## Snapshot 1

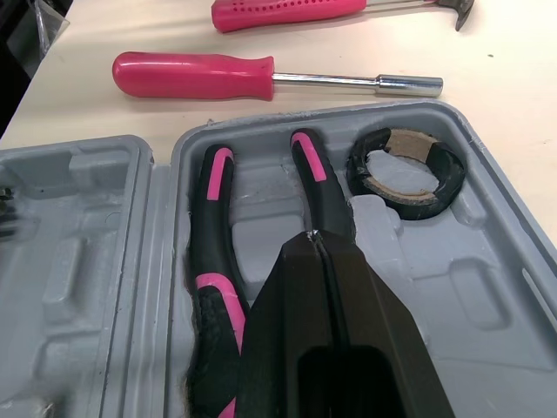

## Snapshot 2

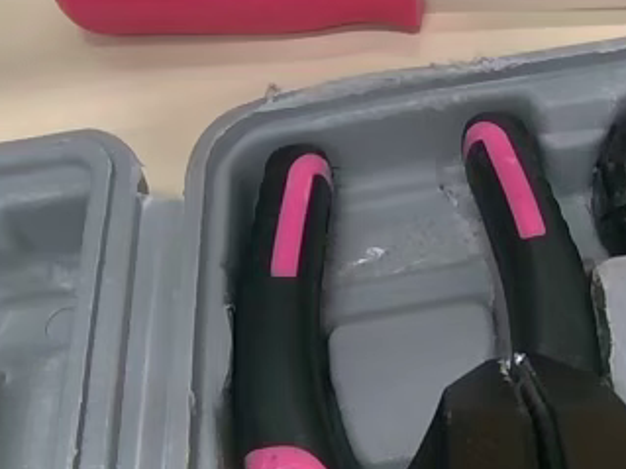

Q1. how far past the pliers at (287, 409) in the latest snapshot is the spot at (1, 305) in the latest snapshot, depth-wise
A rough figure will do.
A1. 4 cm

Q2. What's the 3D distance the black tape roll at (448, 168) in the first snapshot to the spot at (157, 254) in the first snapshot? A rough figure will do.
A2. 11 cm

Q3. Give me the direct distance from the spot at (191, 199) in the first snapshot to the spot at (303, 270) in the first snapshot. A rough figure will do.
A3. 7 cm

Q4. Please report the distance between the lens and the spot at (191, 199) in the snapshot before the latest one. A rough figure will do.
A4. 13 cm

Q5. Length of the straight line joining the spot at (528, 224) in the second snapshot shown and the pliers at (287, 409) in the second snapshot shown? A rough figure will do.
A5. 5 cm

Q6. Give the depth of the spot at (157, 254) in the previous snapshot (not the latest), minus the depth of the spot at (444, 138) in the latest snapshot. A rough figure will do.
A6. -4 cm

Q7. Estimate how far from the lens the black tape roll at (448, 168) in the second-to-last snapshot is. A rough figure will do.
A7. 13 cm

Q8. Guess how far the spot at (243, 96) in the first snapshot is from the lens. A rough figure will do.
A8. 20 cm

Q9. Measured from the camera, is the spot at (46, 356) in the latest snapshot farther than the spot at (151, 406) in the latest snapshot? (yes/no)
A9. Yes

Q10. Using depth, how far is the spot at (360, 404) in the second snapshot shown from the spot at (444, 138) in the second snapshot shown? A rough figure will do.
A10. 5 cm

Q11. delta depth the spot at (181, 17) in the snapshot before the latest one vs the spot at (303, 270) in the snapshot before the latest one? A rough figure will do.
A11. 19 cm

